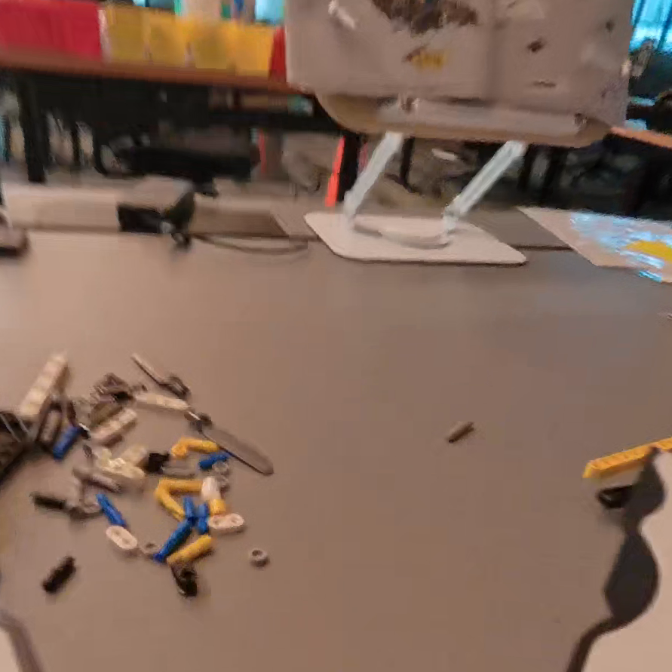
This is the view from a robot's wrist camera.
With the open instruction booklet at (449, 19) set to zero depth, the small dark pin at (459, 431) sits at -237 mm.
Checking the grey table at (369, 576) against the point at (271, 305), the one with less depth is the grey table at (369, 576).
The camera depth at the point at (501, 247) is 752 mm.
